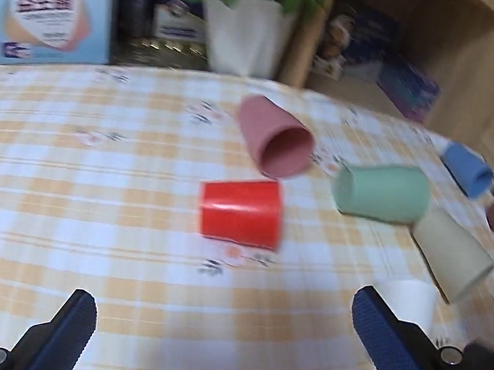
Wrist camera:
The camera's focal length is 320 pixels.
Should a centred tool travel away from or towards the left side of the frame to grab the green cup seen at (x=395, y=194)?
away from
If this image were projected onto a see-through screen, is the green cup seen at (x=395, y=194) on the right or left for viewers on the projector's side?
right
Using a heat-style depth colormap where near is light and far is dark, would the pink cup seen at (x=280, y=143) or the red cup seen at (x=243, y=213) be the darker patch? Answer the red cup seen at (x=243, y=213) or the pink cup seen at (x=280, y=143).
the pink cup
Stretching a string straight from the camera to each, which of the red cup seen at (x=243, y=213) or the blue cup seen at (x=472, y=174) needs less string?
the red cup
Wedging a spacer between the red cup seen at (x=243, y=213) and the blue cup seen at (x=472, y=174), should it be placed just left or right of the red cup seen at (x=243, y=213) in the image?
right
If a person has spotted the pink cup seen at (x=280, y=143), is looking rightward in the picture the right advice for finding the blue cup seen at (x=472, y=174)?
yes
